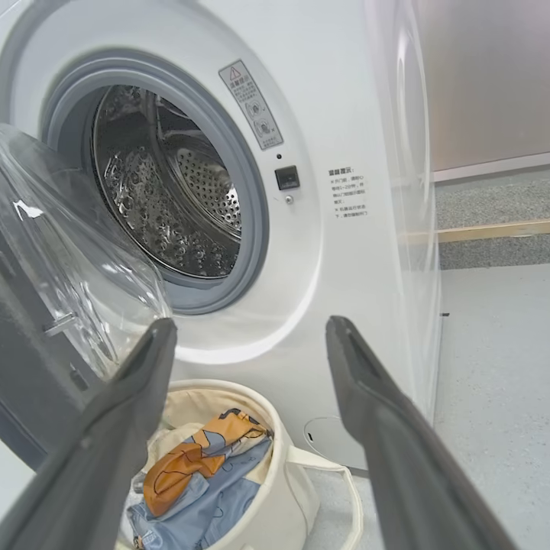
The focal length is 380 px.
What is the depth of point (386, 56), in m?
0.313
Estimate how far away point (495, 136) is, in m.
1.078
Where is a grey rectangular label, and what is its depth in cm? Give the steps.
Pixel: (250, 102)
Edges: (229, 65), (275, 146)
Apparent span = sqrt((275 - 229)^2 + (146 - 65)^2) = 93 px
Actual span ≈ 8.6 cm
Distance = focal length * actual span / apparent span = 380 * 8.6 / 93 = 35.1 cm
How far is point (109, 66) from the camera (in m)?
0.403
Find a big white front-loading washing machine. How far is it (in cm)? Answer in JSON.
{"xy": [369, 276], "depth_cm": 38.5}
